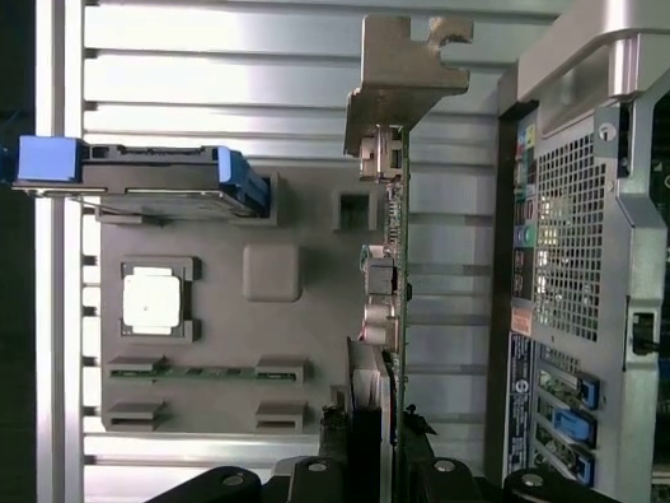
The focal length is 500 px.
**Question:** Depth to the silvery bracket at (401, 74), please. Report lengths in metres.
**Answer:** I'd estimate 0.108 m.

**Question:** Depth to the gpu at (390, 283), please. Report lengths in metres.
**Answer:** I'd estimate 0.142 m.

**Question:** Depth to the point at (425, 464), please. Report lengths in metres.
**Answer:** I'd estimate 0.105 m.

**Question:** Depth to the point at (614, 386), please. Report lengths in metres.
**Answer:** I'd estimate 0.232 m.

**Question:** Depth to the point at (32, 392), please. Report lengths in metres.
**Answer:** I'd estimate 1.223 m.

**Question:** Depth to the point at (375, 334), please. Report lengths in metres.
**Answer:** I'd estimate 0.147 m.

